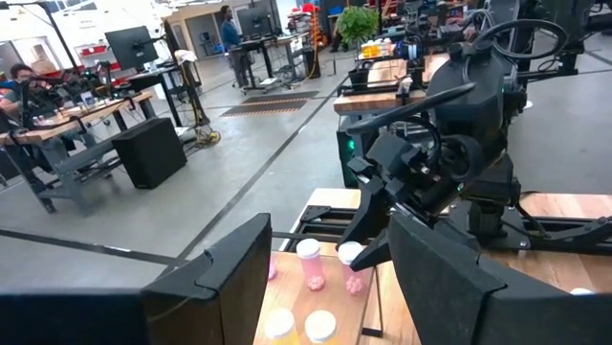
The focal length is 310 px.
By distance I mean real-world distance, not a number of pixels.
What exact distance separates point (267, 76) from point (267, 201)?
3833mm

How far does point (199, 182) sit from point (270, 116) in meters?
1.646

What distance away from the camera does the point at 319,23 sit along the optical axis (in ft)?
17.826

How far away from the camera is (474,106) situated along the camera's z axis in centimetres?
28.0

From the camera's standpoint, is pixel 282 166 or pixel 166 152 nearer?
pixel 282 166

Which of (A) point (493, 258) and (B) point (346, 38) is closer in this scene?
(A) point (493, 258)

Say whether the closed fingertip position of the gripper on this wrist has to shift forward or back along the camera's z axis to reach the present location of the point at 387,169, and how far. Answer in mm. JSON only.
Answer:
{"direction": "forward", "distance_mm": 211}

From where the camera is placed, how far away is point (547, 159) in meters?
2.268

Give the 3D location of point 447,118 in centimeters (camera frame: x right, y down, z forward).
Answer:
(13.4, -5.4, 29.7)

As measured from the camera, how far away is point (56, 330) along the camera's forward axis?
0.114ft

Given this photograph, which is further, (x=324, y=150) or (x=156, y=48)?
(x=156, y=48)

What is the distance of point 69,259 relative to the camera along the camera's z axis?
222.8 cm

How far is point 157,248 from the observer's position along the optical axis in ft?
7.067

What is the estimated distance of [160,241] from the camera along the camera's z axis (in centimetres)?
221.6

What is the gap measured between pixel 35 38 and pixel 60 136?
6.468 feet

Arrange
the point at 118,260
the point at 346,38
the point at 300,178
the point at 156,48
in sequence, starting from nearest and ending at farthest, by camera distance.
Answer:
1. the point at 346,38
2. the point at 118,260
3. the point at 300,178
4. the point at 156,48

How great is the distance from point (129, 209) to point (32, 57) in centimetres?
278.3

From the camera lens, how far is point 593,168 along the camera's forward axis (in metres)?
2.084

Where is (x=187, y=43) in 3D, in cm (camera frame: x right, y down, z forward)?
(-219.7, -240.0, 563.5)

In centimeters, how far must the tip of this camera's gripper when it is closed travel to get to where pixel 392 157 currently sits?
22.7

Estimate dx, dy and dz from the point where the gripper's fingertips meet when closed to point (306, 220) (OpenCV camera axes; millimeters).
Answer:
(-13, 84, 591)

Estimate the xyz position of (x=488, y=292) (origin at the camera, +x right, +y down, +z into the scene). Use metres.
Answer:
(0.035, 0.023, 0.059)

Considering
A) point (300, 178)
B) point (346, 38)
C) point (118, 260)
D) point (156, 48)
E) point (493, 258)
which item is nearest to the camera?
point (493, 258)

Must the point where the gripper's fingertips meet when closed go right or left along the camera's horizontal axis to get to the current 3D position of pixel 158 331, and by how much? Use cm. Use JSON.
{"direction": "left", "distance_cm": 2.8}

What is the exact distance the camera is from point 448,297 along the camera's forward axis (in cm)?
7.2

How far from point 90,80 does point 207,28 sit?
3.128 metres

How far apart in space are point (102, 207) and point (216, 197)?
3.784 feet
